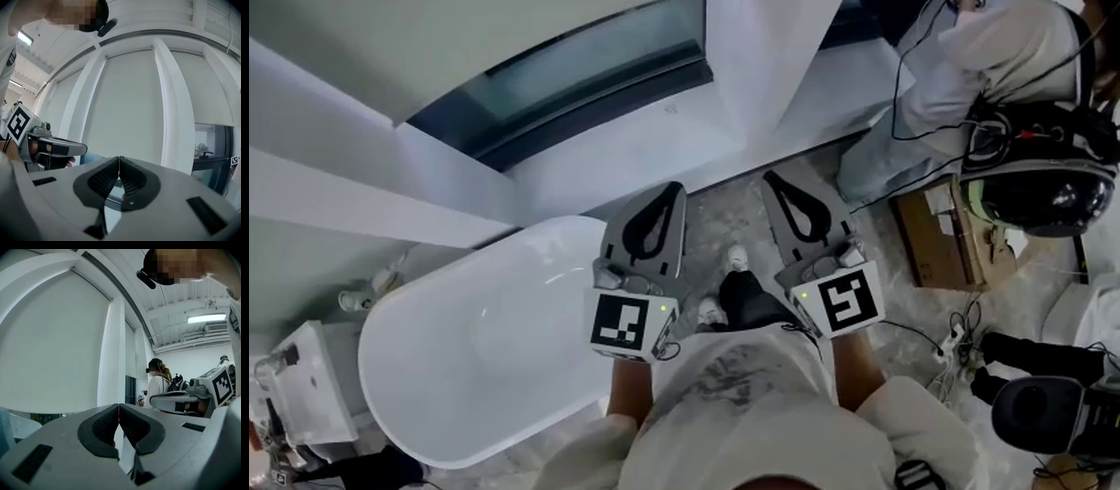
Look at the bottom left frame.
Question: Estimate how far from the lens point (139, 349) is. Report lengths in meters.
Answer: 1.269 meters.

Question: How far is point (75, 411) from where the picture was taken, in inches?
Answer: 13.9 inches.

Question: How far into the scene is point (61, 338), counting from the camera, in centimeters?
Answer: 33.1 centimeters.

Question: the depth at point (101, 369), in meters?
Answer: 0.565 meters.

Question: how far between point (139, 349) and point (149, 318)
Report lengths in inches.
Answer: 29.5 inches.

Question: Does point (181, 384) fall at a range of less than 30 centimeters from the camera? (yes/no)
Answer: No.

